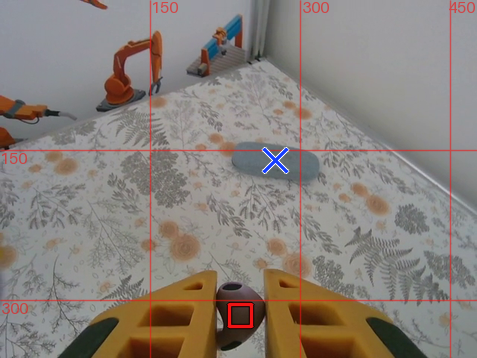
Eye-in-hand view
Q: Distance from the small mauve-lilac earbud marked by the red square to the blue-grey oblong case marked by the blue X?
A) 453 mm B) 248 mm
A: A
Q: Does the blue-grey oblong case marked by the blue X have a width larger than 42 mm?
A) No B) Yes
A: B
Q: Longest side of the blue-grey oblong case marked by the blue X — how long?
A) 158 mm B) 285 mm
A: A
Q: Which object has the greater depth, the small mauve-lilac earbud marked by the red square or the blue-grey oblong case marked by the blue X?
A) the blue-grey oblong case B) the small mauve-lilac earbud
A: A
